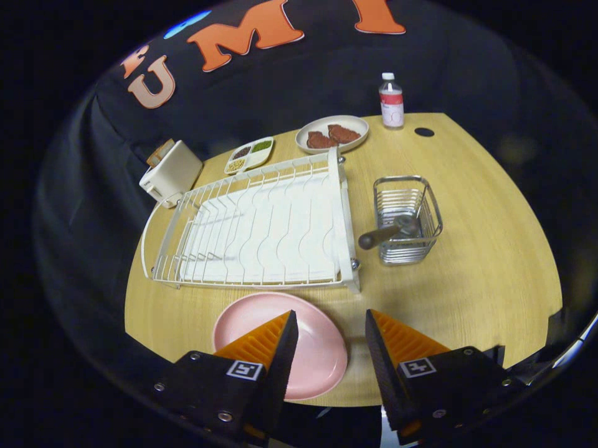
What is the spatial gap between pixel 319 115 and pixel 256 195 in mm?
416

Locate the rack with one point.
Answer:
(254, 227)

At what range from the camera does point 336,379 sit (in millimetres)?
173

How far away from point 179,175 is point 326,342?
0.631 m

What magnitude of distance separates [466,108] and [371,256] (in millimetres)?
713

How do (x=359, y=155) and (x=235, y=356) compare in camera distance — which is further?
(x=359, y=155)

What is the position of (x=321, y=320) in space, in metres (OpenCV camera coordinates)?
(0.024, 0.140, 0.230)

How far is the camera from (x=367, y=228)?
310 millimetres

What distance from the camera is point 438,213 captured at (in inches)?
7.34

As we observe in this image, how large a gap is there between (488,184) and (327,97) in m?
0.543

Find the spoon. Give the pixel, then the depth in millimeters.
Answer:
[383,234], 165 millimeters

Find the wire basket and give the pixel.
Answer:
(408, 219)

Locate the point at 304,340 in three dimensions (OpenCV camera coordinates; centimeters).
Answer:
(0.2, 17.8, 23.1)

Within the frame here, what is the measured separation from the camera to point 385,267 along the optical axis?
0.849 feet

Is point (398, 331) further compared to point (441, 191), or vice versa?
point (441, 191)

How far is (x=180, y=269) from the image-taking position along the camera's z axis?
1.291ft

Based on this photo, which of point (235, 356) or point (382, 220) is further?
point (382, 220)

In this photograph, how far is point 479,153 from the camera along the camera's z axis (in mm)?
312

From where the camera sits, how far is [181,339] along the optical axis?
29.9cm

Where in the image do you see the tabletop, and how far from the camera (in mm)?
[484, 293], 177 mm

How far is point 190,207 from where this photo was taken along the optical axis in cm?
50.5

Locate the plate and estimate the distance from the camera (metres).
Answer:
[304, 348], 0.224 metres
